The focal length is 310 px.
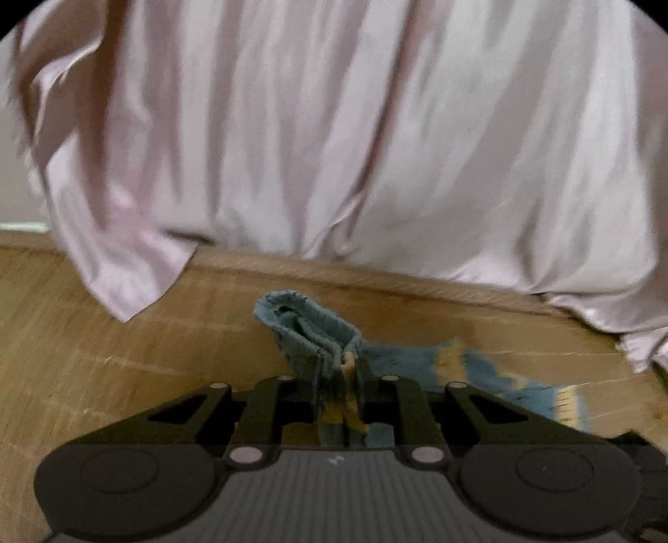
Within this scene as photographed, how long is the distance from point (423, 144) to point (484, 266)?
0.262m

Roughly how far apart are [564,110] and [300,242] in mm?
466

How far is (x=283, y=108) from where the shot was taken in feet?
1.137

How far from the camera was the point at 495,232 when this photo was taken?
460 mm

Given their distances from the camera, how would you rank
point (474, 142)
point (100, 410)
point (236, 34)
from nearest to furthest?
point (100, 410) < point (236, 34) < point (474, 142)

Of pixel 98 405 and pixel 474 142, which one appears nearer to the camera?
pixel 98 405

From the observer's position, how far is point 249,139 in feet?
1.183

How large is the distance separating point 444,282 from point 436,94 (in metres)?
0.293

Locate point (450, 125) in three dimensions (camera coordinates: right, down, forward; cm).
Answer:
(14.3, -20.2, 33.8)

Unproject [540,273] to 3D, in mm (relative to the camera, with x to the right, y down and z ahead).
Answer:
(372, -21, 482)

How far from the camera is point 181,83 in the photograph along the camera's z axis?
0.886 feet

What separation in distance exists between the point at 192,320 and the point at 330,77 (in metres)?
0.342

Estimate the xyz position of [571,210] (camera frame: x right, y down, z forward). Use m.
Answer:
(0.397, -0.127, 0.405)

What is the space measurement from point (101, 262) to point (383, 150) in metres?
0.365

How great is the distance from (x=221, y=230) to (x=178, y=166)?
120 mm

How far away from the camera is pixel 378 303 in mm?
412

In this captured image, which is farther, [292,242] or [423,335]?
[292,242]

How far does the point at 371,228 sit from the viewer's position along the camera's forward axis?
43.5 cm

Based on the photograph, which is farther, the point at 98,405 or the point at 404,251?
the point at 404,251

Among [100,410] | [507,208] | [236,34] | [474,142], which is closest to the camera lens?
[100,410]

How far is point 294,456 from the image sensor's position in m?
0.058

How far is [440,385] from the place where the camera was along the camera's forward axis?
30.3 cm

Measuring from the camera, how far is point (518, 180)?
0.392 m
